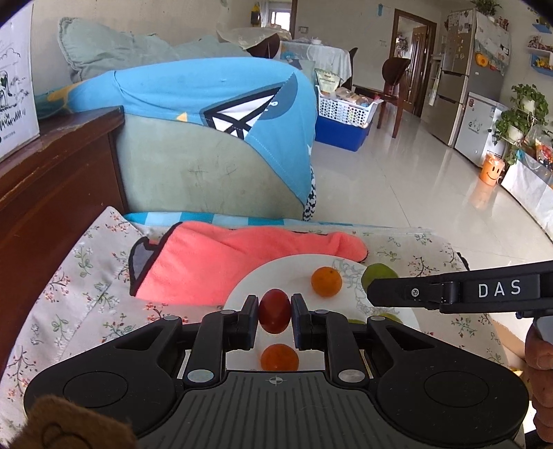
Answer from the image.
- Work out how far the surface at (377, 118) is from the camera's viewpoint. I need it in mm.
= 2401
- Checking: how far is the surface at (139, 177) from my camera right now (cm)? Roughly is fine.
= 38
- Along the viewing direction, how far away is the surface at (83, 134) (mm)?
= 239
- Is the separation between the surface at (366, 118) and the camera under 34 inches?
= no
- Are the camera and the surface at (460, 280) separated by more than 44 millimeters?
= yes
